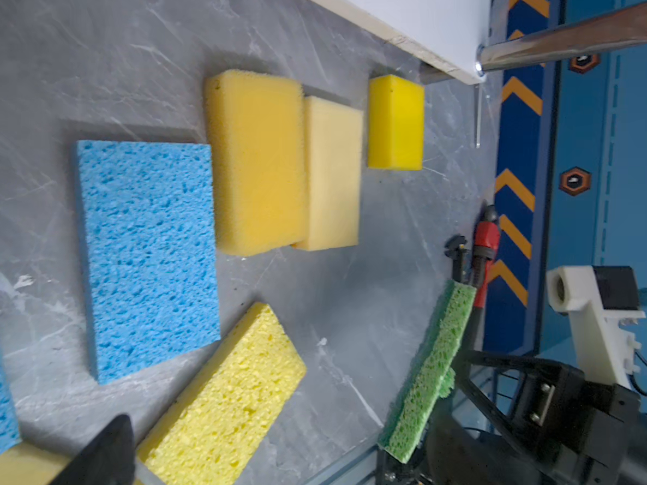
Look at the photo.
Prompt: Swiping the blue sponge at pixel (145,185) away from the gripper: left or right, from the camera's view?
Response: left

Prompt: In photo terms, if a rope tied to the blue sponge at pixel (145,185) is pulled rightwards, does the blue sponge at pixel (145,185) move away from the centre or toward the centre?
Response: toward the centre

